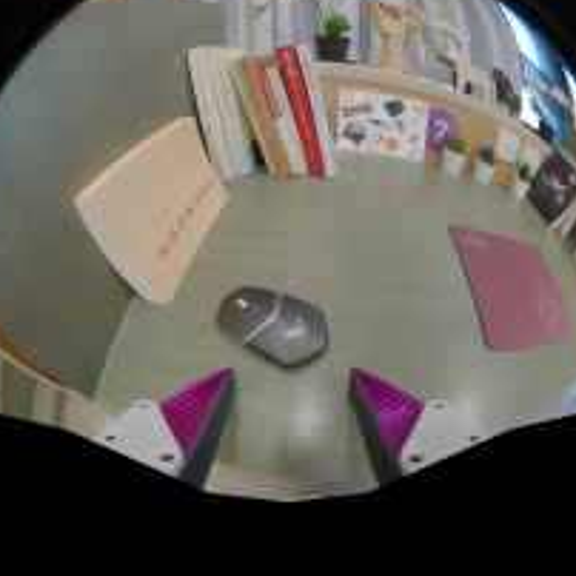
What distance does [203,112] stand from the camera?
1.031 ft

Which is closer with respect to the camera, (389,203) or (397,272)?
(397,272)

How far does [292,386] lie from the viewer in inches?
8.01

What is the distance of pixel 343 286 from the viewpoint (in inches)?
10.44

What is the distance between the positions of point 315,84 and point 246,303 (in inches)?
13.17

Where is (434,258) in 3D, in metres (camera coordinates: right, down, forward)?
(0.192, -0.037, 0.284)

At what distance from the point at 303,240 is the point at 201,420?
0.253 metres

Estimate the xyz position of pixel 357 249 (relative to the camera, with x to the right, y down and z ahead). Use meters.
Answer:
(0.087, -0.047, 0.299)

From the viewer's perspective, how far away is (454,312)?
0.768 feet

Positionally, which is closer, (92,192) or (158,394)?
(92,192)

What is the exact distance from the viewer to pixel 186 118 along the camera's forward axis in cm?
27.1

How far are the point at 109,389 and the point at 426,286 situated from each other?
37.1cm

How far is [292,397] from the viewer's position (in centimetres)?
19.7

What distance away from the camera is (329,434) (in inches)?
6.90

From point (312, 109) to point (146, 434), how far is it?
42.4 cm

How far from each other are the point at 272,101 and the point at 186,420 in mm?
410

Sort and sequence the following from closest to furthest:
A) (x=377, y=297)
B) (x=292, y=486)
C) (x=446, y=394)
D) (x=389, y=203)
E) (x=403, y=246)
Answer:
(x=292, y=486) → (x=446, y=394) → (x=377, y=297) → (x=403, y=246) → (x=389, y=203)

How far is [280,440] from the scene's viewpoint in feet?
0.572

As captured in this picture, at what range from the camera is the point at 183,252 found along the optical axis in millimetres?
289

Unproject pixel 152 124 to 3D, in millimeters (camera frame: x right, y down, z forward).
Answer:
(-174, -206, 229)

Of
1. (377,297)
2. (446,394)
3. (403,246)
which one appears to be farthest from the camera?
(403,246)

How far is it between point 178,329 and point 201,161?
0.779ft
